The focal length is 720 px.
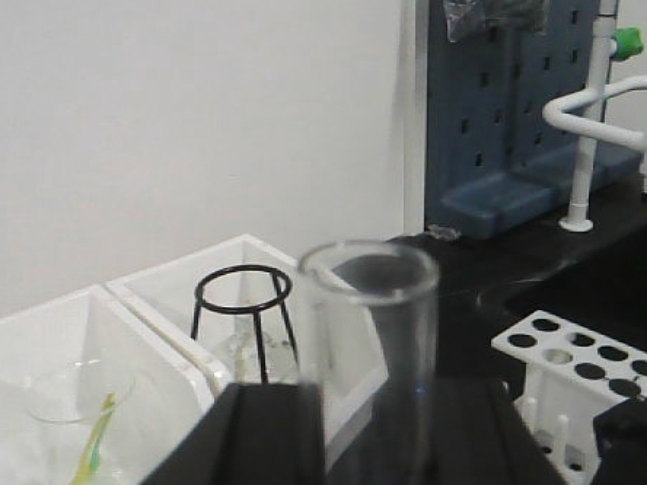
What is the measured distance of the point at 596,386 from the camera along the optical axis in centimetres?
52.1

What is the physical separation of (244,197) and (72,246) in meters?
0.193

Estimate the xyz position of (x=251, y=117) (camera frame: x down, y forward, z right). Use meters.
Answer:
(-0.135, 0.786, -0.077)

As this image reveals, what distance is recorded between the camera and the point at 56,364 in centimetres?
65.4

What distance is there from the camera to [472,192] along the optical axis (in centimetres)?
99.1

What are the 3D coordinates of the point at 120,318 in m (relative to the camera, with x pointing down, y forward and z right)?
(0.063, 0.608, -0.168)

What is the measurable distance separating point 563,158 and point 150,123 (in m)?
0.665

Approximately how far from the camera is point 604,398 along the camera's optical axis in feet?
1.683

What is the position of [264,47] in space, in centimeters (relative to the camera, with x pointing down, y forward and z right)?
(-20.7, 76.9, -6.2)

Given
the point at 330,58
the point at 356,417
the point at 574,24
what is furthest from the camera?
the point at 574,24

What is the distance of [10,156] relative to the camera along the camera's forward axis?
64.6 cm

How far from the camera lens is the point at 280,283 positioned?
25.40 inches

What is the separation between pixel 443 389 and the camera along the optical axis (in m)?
0.115

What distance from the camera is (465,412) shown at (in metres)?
0.110

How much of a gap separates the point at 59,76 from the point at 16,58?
0.121 ft

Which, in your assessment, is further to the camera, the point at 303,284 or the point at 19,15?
the point at 19,15

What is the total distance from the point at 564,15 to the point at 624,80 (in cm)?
15.4

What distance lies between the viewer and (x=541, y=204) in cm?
98.9

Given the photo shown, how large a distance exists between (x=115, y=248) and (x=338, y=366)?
26.33 inches

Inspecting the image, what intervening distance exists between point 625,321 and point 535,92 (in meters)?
0.362

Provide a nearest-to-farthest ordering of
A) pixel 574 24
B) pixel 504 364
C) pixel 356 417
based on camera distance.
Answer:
pixel 356 417 < pixel 504 364 < pixel 574 24

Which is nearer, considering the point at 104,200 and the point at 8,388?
the point at 8,388

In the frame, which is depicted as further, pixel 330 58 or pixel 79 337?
pixel 330 58
